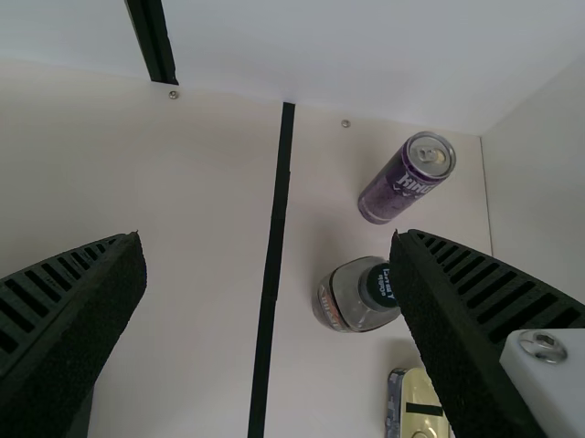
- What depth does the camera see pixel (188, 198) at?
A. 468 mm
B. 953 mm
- A. 468 mm
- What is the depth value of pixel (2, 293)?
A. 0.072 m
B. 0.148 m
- A. 0.072 m
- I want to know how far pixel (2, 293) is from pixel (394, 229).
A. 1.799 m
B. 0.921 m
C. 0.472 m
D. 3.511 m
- C. 0.472 m
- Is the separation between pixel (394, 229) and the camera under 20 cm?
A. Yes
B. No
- B. No
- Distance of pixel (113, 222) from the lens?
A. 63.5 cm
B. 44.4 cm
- B. 44.4 cm
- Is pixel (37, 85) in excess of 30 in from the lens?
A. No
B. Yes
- A. No
